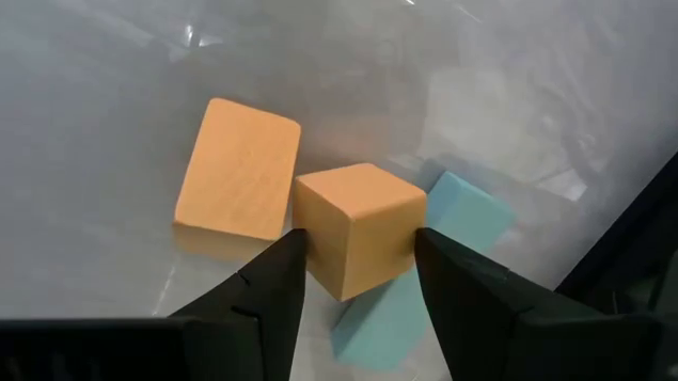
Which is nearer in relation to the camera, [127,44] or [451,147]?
[127,44]

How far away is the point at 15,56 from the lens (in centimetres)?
9.9

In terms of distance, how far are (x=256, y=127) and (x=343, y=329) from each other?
100 millimetres

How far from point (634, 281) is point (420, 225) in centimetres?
12.2

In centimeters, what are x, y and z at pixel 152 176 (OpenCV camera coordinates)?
(-6.5, -0.5, 12.0)

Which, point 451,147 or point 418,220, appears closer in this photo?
point 418,220

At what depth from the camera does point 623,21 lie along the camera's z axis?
118 millimetres

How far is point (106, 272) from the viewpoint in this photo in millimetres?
135

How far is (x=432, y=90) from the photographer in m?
0.120

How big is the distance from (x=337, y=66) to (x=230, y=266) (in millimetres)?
88

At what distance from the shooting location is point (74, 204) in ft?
0.396

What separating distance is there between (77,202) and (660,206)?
234mm

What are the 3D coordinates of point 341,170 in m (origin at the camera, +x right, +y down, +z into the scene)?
(0.001, -0.007, 0.116)

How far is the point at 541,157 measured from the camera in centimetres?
13.7

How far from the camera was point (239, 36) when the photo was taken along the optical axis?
105mm

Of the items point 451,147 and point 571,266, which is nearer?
point 451,147

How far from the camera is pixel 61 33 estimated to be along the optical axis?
9.8cm

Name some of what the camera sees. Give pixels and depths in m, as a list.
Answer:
- orange cube (358,221): 0.092 m
- flat orange block (237,168): 0.097 m
- teal block (466,206): 0.129 m
